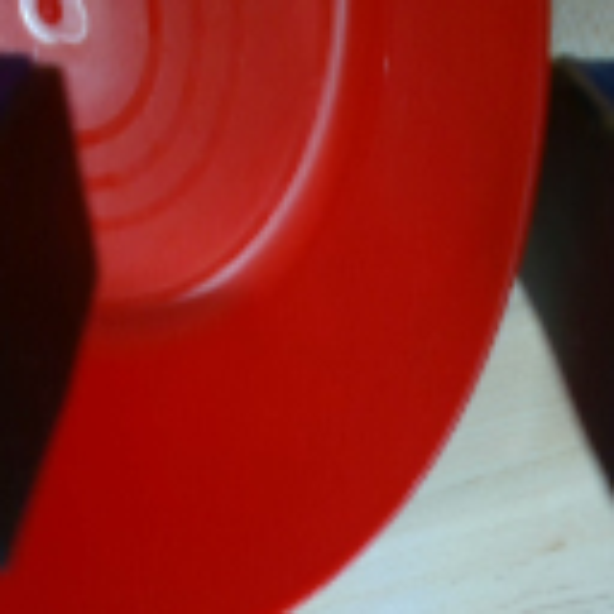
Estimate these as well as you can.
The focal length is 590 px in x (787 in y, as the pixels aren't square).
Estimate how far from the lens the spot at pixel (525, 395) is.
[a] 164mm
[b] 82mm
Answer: a
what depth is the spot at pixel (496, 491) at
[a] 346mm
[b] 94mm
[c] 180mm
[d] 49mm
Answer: c
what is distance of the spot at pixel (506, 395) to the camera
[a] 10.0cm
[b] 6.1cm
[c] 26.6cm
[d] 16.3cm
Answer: d
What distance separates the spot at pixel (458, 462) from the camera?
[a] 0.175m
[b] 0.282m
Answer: a
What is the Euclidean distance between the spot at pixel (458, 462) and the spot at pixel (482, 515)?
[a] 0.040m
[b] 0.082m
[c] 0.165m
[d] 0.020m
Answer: d
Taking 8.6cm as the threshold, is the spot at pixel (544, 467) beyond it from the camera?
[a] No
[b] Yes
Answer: b
